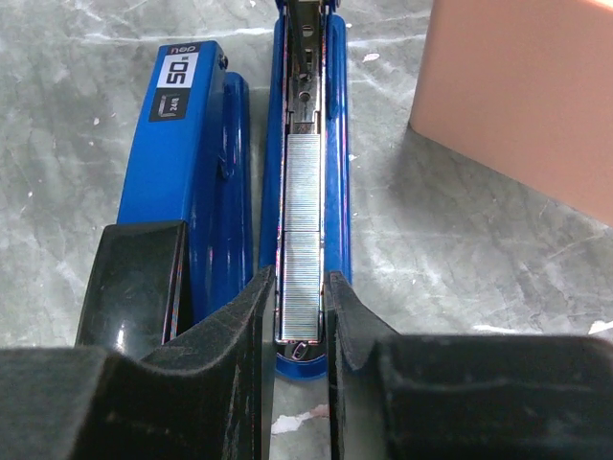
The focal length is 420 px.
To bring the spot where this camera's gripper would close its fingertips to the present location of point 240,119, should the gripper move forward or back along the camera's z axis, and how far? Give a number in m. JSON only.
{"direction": "forward", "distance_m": 0.024}

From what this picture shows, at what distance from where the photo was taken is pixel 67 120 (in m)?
0.199

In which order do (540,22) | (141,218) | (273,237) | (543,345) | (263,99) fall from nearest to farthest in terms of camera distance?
1. (543,345)
2. (540,22)
3. (141,218)
4. (273,237)
5. (263,99)

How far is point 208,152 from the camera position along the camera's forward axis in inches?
5.54

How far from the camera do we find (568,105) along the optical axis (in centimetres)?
11.1

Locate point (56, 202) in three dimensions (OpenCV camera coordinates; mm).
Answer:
(-113, -12, 190)

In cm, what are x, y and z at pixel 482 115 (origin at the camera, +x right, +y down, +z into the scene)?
(5.9, -3.9, 13.7)

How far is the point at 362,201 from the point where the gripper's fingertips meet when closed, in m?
0.043

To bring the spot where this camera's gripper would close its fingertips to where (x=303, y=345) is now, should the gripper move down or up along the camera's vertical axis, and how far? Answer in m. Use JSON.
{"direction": "down", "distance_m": 0.020}

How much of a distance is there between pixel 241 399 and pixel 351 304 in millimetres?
40

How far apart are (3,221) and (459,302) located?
20.1 centimetres

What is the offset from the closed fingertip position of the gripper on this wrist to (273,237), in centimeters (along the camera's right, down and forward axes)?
(-1.1, -1.5, 0.2)

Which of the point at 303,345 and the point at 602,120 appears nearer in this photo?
the point at 602,120

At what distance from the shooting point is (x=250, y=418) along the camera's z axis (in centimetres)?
8.6

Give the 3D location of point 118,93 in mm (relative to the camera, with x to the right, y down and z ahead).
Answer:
(-89, -65, 198)

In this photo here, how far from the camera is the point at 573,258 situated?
0.153m

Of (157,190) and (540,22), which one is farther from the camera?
(157,190)

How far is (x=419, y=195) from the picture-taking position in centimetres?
16.7

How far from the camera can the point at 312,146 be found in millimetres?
147

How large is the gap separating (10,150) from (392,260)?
0.185m

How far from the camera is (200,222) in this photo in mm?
129

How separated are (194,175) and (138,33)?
11.9cm

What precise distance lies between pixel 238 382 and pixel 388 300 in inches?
3.82

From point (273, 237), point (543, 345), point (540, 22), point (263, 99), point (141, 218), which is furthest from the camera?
point (263, 99)

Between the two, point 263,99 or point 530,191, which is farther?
point 263,99

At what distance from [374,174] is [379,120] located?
0.081ft

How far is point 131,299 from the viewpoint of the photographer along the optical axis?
4.28 inches
